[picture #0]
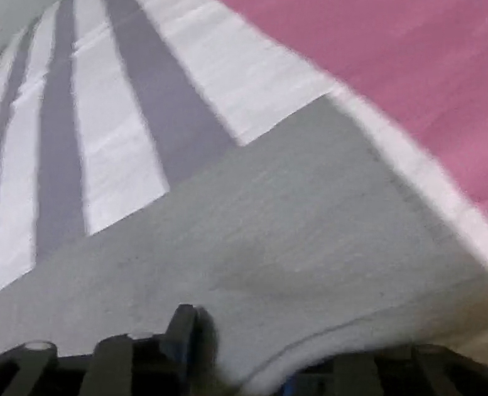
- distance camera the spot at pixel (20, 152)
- approx. 44cm
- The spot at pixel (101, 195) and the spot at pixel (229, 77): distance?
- approx. 12cm
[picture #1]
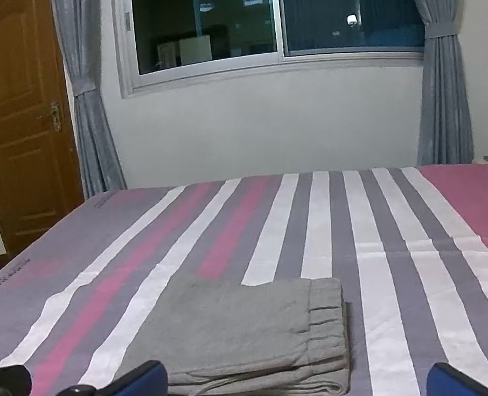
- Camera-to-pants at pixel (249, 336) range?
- approx. 52cm
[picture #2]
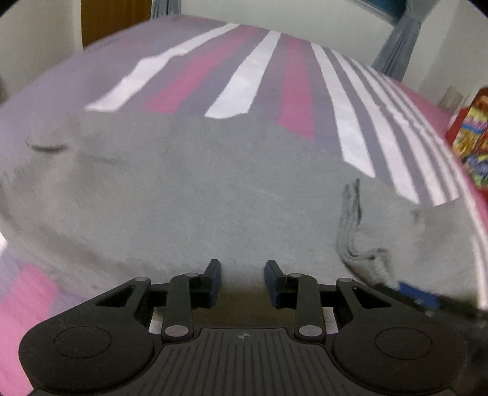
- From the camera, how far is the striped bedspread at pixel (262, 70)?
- approx. 45cm
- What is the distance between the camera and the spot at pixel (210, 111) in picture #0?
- approx. 31cm
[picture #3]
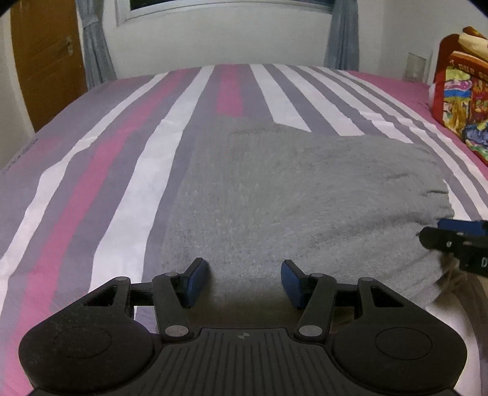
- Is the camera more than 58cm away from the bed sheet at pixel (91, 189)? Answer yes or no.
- no
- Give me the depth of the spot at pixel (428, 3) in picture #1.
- approx. 179cm
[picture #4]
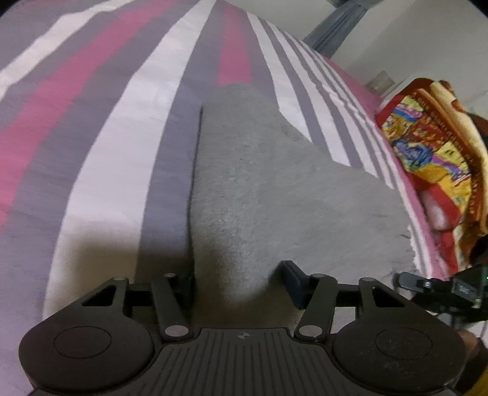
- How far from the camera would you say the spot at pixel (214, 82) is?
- approx. 27cm
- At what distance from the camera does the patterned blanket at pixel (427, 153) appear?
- approx. 63cm
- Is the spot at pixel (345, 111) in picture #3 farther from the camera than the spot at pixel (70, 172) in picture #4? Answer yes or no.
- yes
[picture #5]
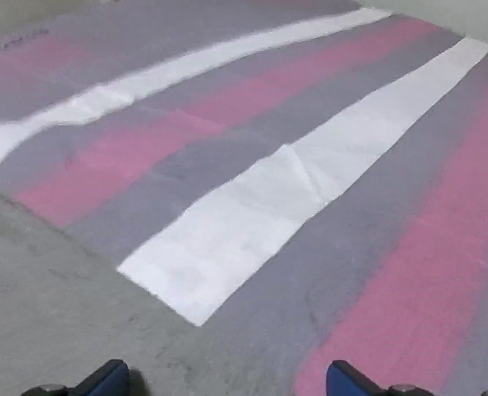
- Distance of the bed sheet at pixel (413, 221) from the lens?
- approx. 27cm
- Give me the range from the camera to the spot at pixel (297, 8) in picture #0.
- approx. 35cm
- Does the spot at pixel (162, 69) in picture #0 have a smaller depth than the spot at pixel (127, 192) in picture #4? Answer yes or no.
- no
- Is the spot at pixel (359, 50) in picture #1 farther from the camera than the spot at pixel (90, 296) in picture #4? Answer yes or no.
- yes
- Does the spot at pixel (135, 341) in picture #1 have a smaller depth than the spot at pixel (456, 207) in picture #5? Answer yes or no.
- no
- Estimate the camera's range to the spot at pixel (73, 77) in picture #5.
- approx. 44cm
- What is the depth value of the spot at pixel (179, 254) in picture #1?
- approx. 89cm
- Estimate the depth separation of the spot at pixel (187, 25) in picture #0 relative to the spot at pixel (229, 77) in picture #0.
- approx. 11cm
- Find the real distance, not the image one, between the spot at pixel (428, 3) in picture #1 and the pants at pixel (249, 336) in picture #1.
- approx. 203cm
